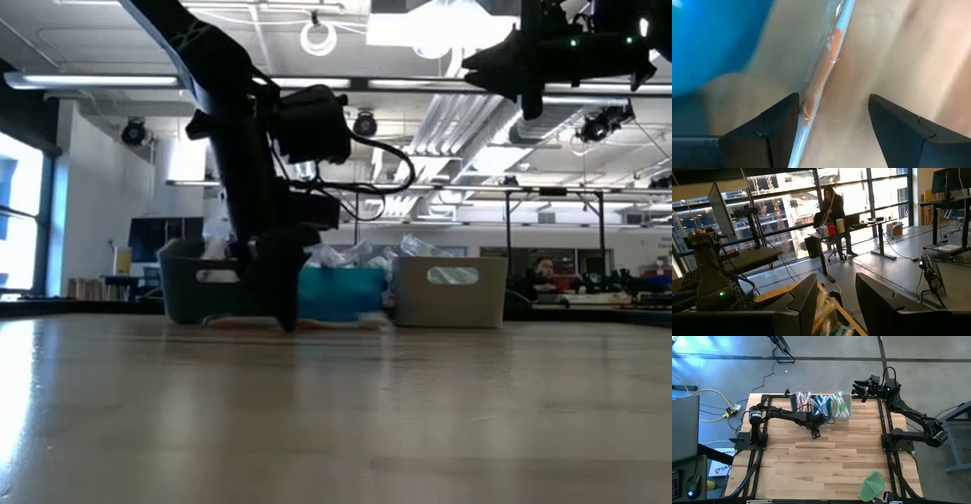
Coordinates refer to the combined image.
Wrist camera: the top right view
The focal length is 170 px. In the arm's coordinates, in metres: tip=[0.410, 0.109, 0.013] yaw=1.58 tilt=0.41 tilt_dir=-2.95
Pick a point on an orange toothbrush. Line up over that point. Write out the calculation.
Orange toothbrush: at (821, 81)
Where the gripper would land: (835, 104)
Error right in the picture ≈ -0.008 m
Error up in the picture ≈ 0.015 m
Picture right, in the arm's axes = (cos(yaw), sin(yaw)) = (cos(1.58), sin(1.58)) = (-0.009, 1.000)
Picture up, in the arm's axes = (-sin(yaw), cos(yaw)) = (-1.000, -0.009)
Move = error right * picture right + error up * picture up = -0.008 * (-0.009, 1.000) + 0.015 * (-1.000, -0.009) = (-0.015, -0.008) m
Target = tip + move = (0.410, 0.109) + (-0.015, -0.008) = (0.395, 0.101) m
Distance to move = sqrt((-0.015)^2 + (-0.008)^2) = 0.017 m
Lined up before the move (within 0.02 m)? 0.017 < 0.02, so yes
